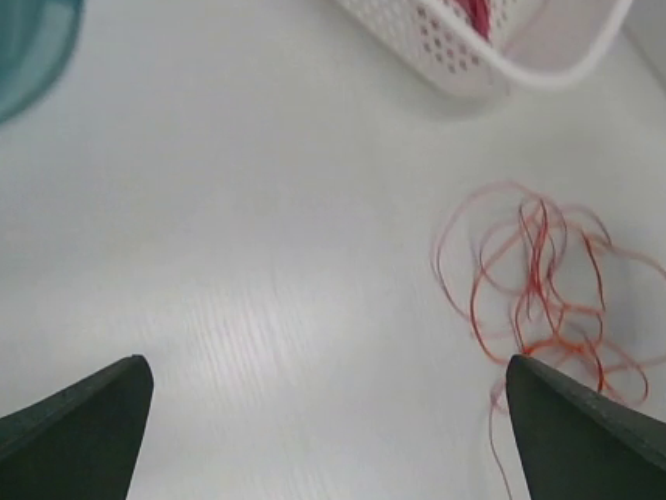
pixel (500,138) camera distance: 49.1 cm
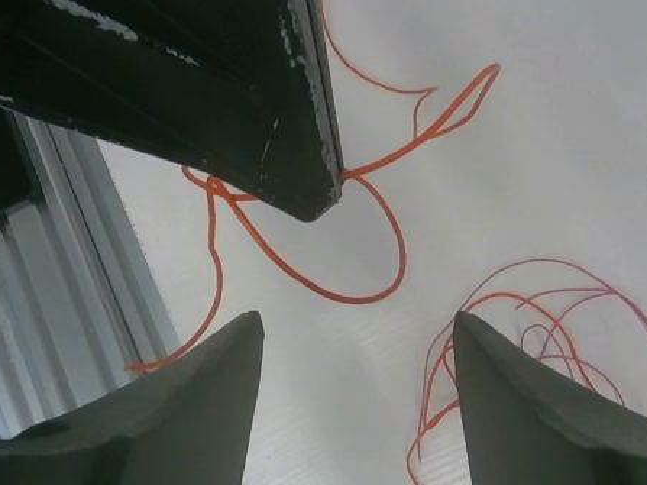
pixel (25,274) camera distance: 39.5 cm
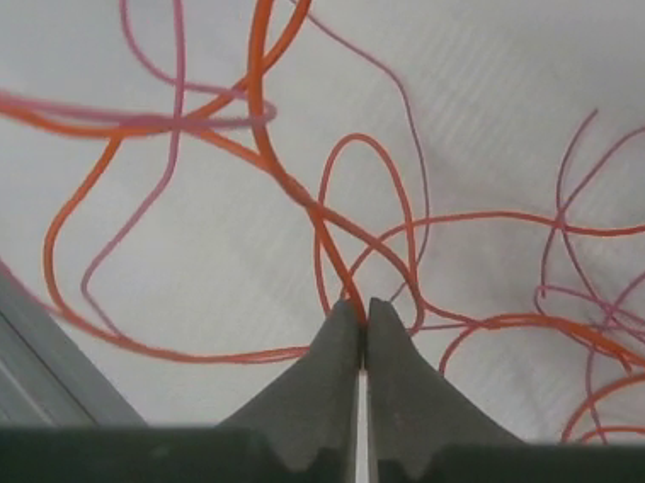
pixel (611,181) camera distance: 20.6 cm
